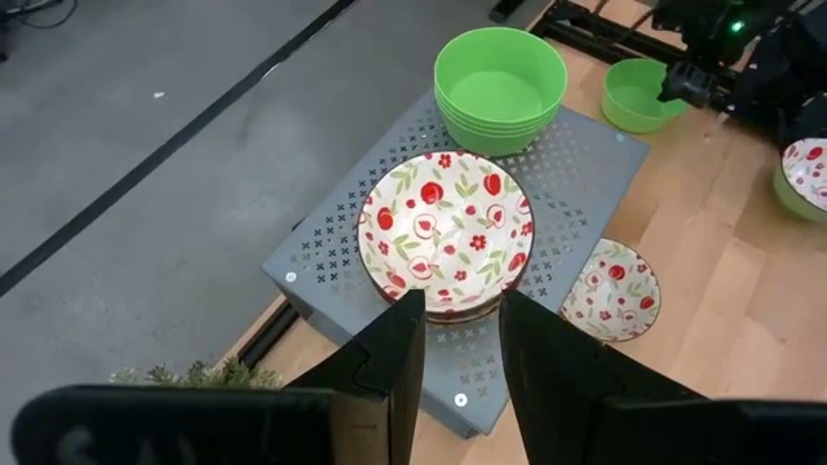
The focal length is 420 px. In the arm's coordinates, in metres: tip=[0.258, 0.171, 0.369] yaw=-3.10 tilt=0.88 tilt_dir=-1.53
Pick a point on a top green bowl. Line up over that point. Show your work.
Top green bowl: at (498, 69)
Spot straight below the gripper: (425, 440)
Offset right in the picture ≈ 0.073 m
Offset up in the picture ≈ 0.331 m
Picture right, in the arm's axes = (cos(yaw), sin(yaw)) = (cos(-3.10), sin(-3.10)) = (-0.999, -0.042)
Picture up, in the arm's axes = (-sin(yaw), cos(yaw)) = (0.042, -0.999)
Move = offset right × picture right + offset up × picture up = 0.073 × (-0.999, -0.042) + 0.331 × (0.042, -0.999) = (-0.059, -0.334) m
New position = tip + move = (0.258, 0.171) + (-0.059, -0.334) = (0.199, -0.163) m
Length of the move = √((-0.059)² + (-0.334)²) = 0.339 m
Lined up to begin with (within 0.02 m)? 0.339 ≥ 0.02, so no
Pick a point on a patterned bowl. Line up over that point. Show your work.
Patterned bowl: at (446, 220)
Spot straight below the gripper: (425, 440)
Offset right in the picture ≈ 0.013 m
Offset up in the picture ≈ 0.141 m
Picture right, in the arm's axes = (cos(yaw), sin(yaw)) = (cos(-3.10), sin(-3.10)) = (-0.999, -0.042)
Picture up, in the arm's axes = (-sin(yaw), cos(yaw)) = (0.042, -0.999)
Move = offset right × picture right + offset up × picture up = 0.013 × (-0.999, -0.042) + 0.141 × (0.042, -0.999) = (-0.007, -0.141) m
New position = tip + move = (0.258, 0.171) + (-0.007, -0.141) = (0.251, 0.030) m
Length of the move = √((-0.007)² + (-0.141)²) = 0.141 m
Lined up to begin with (within 0.02 m)? 0.141 ≥ 0.02, so no
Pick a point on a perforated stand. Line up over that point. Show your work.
Perforated stand: at (575, 167)
Spot straight below the gripper: (425, 440)
Offset right in the picture ≈ 0.146 m
Offset up in the picture ≈ 0.229 m
Picture right, in the arm's axes = (cos(yaw), sin(yaw)) = (cos(-3.10), sin(-3.10)) = (-0.999, -0.042)
Picture up, in the arm's axes = (-sin(yaw), cos(yaw)) = (0.042, -0.999)
Move = offset right × picture right + offset up × picture up = 0.146 × (-0.999, -0.042) + 0.229 × (0.042, -0.999) = (-0.136, -0.235) m
New position = tip + move = (0.258, 0.171) + (-0.136, -0.235) = (0.122, -0.064) m
Length of the move = √((-0.136)² + (-0.235)²) = 0.272 m
Lined up to begin with (within 0.02 m)? 0.272 ≥ 0.02, so no
